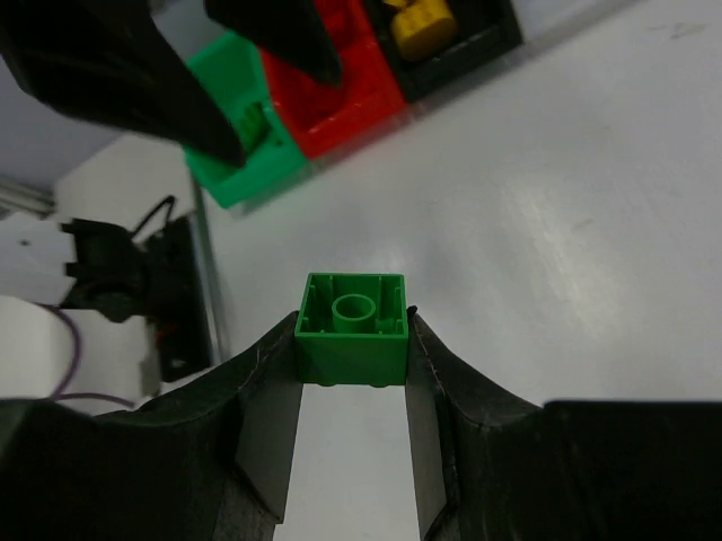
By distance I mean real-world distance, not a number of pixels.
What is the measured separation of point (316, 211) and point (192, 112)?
344 millimetres

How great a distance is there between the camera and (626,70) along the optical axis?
0.385m

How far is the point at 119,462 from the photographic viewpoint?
4.6 centimetres

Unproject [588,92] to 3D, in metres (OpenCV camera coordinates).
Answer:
(0.196, -0.157, 0.394)

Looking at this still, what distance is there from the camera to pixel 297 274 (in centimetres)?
48.3

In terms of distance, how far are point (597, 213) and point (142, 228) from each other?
0.554 m

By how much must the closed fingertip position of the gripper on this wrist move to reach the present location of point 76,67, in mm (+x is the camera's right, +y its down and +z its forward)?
(-97, -89, 3)

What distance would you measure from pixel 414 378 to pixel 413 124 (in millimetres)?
401

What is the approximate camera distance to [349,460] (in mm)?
407

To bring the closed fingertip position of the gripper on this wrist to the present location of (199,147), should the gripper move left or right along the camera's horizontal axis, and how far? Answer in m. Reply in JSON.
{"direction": "left", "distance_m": 0.057}

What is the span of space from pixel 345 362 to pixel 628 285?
11.87 inches

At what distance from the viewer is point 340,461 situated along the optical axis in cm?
41.0

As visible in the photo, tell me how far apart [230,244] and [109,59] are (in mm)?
399

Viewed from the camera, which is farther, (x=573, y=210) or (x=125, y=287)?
(x=125, y=287)

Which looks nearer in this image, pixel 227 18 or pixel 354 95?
pixel 227 18

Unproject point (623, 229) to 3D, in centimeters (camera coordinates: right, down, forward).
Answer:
(20.5, -3.1, 35.5)

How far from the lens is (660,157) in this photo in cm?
35.6

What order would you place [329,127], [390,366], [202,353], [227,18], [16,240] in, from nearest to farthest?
[390,366] < [227,18] < [16,240] < [329,127] < [202,353]

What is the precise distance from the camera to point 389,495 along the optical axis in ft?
1.259

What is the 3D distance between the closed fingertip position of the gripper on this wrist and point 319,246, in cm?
33.6

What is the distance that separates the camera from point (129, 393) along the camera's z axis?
55.5cm

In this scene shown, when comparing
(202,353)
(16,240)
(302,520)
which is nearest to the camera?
(16,240)

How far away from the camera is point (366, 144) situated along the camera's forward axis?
19.07 inches

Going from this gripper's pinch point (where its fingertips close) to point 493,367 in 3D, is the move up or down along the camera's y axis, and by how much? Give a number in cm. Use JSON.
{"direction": "down", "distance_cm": 6.6}

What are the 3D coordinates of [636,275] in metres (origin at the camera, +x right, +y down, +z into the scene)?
(0.209, 0.006, 0.344)

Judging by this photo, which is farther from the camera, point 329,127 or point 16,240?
point 329,127

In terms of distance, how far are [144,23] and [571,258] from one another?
33.8 cm
